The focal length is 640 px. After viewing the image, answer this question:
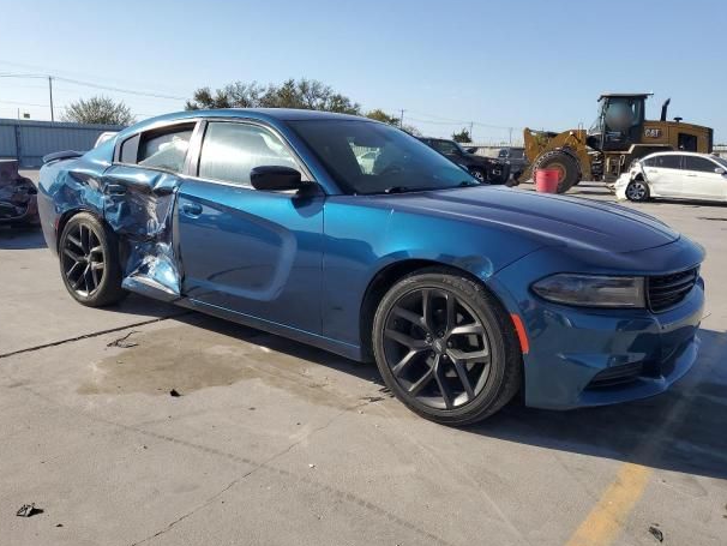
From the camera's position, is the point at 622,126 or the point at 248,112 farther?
the point at 622,126

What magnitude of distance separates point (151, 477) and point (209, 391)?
91 centimetres

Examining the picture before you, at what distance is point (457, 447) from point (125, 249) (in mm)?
3034

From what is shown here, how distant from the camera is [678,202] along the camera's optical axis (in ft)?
59.9

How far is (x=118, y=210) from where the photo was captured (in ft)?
15.6

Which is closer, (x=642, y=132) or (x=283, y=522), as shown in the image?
(x=283, y=522)

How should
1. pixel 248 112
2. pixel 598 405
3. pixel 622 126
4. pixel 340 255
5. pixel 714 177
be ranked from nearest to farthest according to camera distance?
pixel 598 405, pixel 340 255, pixel 248 112, pixel 714 177, pixel 622 126

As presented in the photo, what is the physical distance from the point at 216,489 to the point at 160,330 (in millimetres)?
2272

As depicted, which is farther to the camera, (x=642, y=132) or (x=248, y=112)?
(x=642, y=132)

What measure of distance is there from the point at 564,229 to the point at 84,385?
2.75m

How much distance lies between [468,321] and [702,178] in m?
16.2

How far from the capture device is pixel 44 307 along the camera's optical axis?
521 cm

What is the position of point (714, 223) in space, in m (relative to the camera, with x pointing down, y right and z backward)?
(-0.97, 6.88, -12.50)

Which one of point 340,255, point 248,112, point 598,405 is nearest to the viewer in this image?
point 598,405

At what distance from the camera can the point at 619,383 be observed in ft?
9.67

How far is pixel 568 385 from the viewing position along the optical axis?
283 centimetres

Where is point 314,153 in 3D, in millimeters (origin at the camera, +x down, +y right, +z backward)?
(-709, -287, -3771)

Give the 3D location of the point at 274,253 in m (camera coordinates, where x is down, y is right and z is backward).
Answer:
(-0.11, -0.51, -3.68)

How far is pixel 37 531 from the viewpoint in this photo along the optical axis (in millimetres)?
2320

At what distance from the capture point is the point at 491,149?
40.4 meters

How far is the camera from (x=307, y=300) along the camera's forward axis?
11.7 ft

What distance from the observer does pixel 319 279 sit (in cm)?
349

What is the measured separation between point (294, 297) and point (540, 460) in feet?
5.14
